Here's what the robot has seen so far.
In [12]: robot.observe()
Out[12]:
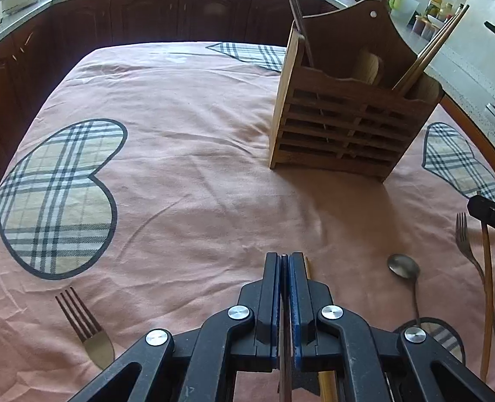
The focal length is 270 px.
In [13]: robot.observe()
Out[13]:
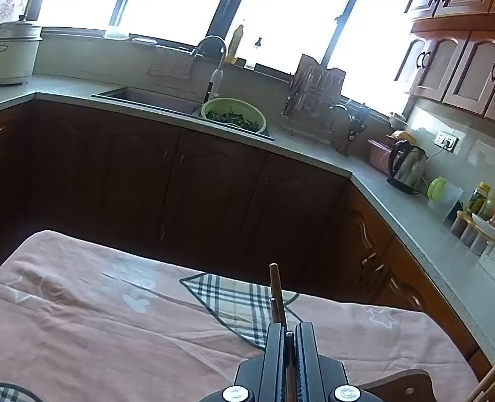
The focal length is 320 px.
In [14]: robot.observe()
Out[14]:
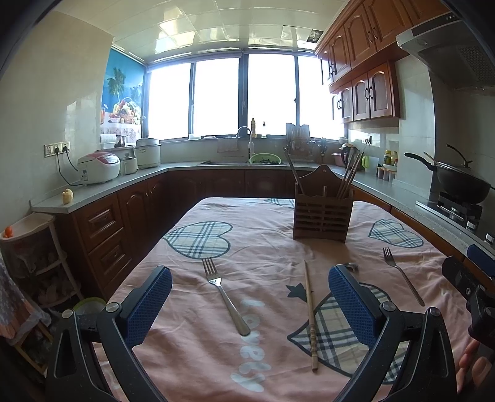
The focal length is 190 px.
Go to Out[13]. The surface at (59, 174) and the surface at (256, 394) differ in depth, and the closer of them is the surface at (256, 394).
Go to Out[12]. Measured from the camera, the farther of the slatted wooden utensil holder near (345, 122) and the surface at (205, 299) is the slatted wooden utensil holder near (345, 122).
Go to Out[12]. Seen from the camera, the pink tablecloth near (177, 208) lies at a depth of 266 mm.
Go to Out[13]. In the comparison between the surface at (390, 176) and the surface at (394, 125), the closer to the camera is the surface at (390, 176).
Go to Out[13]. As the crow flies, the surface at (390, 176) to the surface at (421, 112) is 572 mm.
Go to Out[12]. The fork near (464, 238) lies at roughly 285 mm from the camera.
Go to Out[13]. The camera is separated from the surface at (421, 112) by 1738 mm.
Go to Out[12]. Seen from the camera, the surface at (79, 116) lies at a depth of 337 mm.
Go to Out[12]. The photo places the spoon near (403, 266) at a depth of 253 mm.
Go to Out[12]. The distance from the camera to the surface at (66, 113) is 340 mm.
